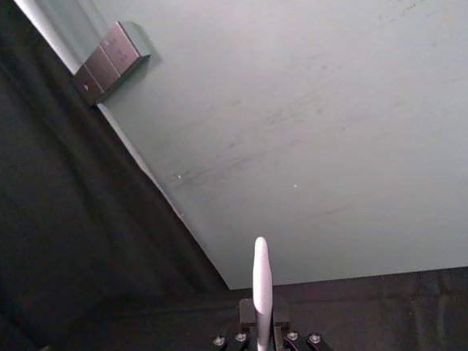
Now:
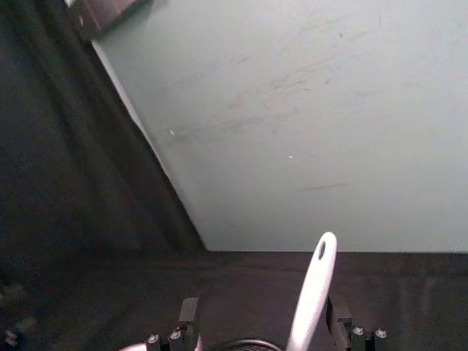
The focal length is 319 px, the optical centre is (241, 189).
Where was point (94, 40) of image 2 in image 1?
[99, 104]
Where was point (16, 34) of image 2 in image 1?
[29, 107]
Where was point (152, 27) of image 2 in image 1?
[150, 84]
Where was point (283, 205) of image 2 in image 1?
[295, 233]
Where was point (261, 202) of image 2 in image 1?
[273, 232]
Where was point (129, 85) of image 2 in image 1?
[134, 137]
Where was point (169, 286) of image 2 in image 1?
[192, 331]
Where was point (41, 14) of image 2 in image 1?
[49, 86]
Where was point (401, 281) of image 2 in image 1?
[415, 301]
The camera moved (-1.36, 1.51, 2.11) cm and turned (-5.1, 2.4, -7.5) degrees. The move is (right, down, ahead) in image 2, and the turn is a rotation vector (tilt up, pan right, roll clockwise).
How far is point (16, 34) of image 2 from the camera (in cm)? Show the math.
In image 1: (29, 107)
Lens distortion: small
With the camera's turn undone = (29, 107) rotated by (5.1, -2.4, 7.5) degrees = (17, 43)
Disparity in y = 43 - 34 = 9 px, too small to triangulate
Depth by eye: about 77.1 cm
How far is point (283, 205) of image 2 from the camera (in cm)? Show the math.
In image 1: (295, 233)
Lens distortion: small
With the camera's turn undone = (295, 233) rotated by (5.1, -2.4, 7.5) degrees = (277, 210)
Disparity in x = 277 - 283 = -6 px, too small to triangulate
Depth by eye: about 84.0 cm
